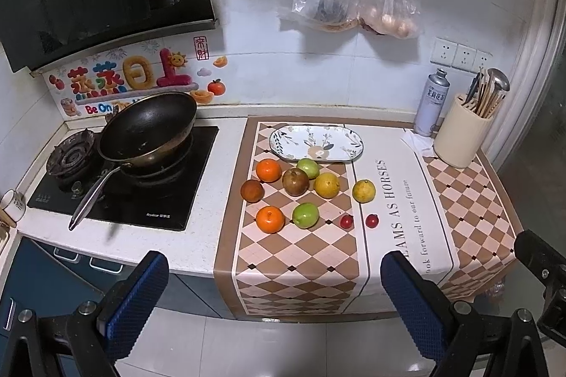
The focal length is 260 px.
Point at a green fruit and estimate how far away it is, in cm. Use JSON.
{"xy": [305, 215], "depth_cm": 55.4}
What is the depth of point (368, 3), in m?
0.520
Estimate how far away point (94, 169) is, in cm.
73.3
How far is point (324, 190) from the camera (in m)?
0.611
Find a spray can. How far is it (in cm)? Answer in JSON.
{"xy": [436, 87], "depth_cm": 65.3}
